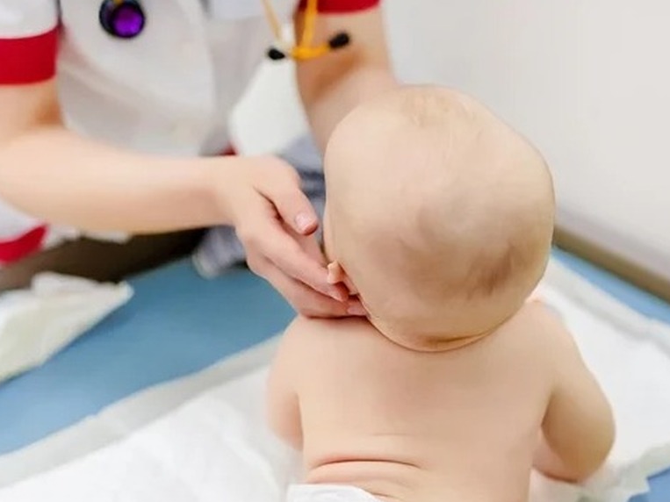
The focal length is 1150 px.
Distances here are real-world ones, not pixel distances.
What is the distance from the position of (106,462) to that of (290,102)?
2.51 ft

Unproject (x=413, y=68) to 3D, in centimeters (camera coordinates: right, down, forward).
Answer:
(9, -22, 136)

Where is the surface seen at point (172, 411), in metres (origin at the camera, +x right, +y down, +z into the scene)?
(-0.13, 0.13, 0.90)

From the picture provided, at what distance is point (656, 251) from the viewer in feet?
3.60

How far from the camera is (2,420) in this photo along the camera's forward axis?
89 centimetres

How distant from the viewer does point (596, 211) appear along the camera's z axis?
1166 mm

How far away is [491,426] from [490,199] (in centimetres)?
17

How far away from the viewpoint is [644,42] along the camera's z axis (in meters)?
1.07

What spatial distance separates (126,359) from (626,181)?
1.69ft

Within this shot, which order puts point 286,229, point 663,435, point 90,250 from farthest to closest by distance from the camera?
point 90,250, point 663,435, point 286,229

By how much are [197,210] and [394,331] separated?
0.21m

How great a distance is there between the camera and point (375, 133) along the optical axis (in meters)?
0.60

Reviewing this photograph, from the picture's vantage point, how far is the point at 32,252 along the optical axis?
1.02 metres

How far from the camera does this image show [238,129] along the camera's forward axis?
1500 millimetres

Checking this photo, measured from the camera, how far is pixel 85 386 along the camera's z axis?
93 centimetres

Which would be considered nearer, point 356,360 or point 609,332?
point 356,360

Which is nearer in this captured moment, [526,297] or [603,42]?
[526,297]

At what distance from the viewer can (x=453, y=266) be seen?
0.59 metres

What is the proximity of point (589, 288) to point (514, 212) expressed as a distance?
0.48 meters

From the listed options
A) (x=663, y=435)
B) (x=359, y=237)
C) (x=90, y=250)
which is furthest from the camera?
(x=90, y=250)

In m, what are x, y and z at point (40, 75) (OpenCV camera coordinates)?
(-0.22, -0.13, 0.84)

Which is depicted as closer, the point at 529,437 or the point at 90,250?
the point at 529,437

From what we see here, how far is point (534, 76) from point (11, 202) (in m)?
0.58
